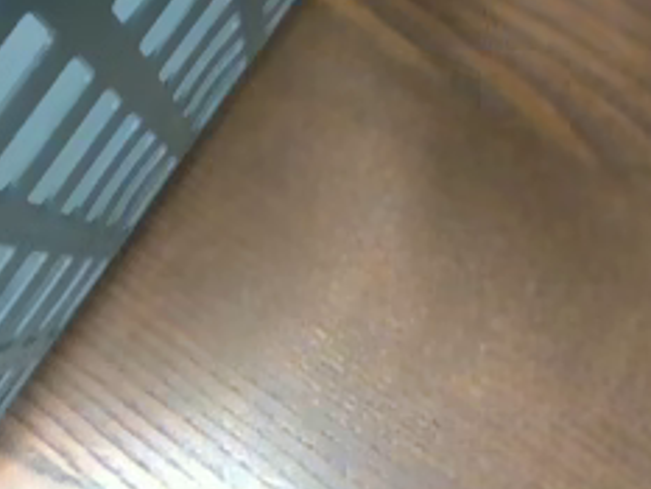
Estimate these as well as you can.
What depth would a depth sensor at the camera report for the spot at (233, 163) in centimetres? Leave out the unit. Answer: 31.5
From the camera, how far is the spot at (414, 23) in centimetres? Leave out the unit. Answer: 31.7
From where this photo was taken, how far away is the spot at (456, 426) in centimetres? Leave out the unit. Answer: 30.2
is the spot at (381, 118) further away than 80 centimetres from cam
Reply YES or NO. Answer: NO
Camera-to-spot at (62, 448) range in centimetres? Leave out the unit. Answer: 30.8
